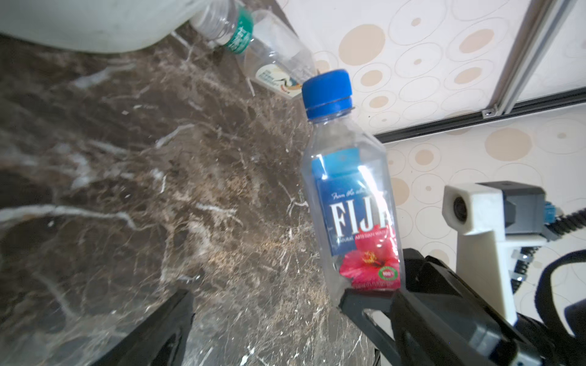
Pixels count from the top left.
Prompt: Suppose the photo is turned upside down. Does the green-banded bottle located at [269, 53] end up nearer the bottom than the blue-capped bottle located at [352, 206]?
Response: yes

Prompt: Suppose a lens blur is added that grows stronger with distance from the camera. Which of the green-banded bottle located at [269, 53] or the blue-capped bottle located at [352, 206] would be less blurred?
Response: the blue-capped bottle

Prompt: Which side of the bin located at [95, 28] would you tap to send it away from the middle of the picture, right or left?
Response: right

